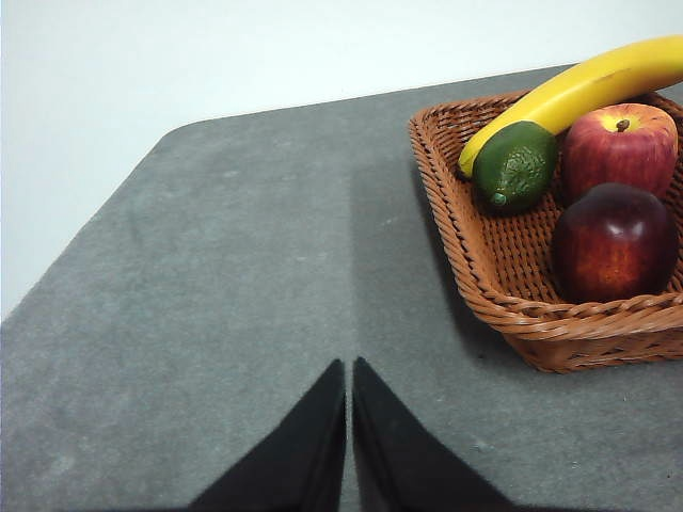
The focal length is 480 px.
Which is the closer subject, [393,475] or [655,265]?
[393,475]

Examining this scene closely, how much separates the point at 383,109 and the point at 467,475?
2.030 ft

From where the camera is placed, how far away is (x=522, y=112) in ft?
1.282

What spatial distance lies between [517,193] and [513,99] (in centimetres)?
13.3

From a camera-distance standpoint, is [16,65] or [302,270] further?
[16,65]

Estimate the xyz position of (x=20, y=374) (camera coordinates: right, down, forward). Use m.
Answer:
(-0.211, 0.076, 0.312)

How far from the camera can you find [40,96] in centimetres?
69.1

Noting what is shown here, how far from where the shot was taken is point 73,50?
2.168 feet

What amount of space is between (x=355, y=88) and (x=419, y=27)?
116 mm

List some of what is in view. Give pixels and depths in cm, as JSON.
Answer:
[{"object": "green fruit", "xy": [514, 164], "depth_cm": 33.5}, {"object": "plum", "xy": [614, 241], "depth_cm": 24.6}, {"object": "red apple", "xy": [619, 144], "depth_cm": 30.0}, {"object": "wicker basket", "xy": [482, 280], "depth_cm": 22.7}, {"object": "banana", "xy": [576, 90], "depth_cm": 38.0}]

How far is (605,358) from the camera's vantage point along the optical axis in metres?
0.231

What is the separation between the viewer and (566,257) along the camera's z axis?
0.881 feet

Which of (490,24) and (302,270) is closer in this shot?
(302,270)

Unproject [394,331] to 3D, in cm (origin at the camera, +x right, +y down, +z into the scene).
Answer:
(2.7, 4.6, 29.7)

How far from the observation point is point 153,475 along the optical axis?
23.9 cm

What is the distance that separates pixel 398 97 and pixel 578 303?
1.574 ft

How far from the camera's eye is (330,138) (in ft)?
1.927

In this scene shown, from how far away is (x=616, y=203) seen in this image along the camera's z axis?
25.1 centimetres
